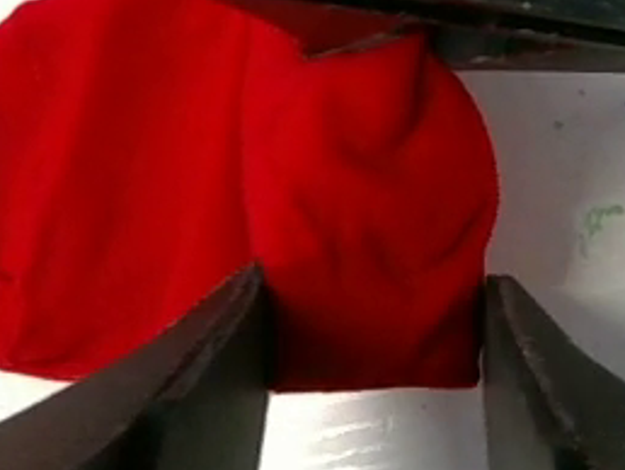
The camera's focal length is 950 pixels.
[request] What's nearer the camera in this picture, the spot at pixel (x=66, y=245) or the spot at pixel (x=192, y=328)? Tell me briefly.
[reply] The spot at pixel (x=192, y=328), it seems.
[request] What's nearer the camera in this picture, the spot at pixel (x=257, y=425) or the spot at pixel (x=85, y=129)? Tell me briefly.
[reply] The spot at pixel (x=257, y=425), it seems.
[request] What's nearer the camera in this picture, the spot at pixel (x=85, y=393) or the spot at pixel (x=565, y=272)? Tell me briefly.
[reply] The spot at pixel (x=85, y=393), it seems.
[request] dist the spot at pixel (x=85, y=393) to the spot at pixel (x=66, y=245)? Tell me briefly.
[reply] Somewhere around 97 mm.
